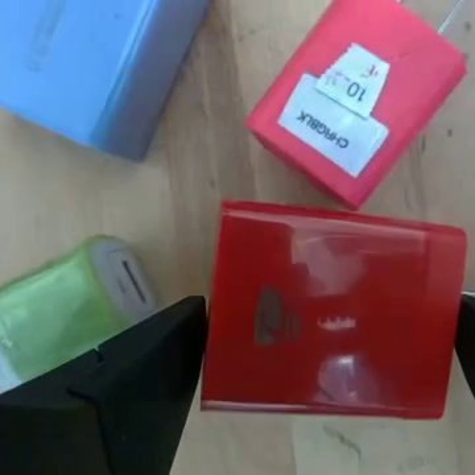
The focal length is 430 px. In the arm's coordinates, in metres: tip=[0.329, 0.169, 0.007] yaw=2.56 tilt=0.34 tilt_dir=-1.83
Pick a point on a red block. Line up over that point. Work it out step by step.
Red block: pixel (326, 313)
Where the gripper would land: (328, 312)
Error right in the picture ≈ -0.001 m
Error up in the picture ≈ 0.004 m
Picture right, in the arm's axes = (cos(yaw), sin(yaw)) = (cos(2.56), sin(2.56)) = (-0.836, 0.549)
Picture up, in the arm's axes = (-sin(yaw), cos(yaw)) = (-0.549, -0.836)
Move = error right × picture right + error up × picture up = -0.001 × (-0.836, 0.549) + 0.004 × (-0.549, -0.836) = (-0.001, -0.004) m
New position = tip + move = (0.329, 0.169) + (-0.001, -0.004) = (0.328, 0.165) m
Distance to move = √((-0.001)² + (-0.004)²) = 0.004 m
Lined up to begin with (within 0.02 m)? 0.004 < 0.02, so yes
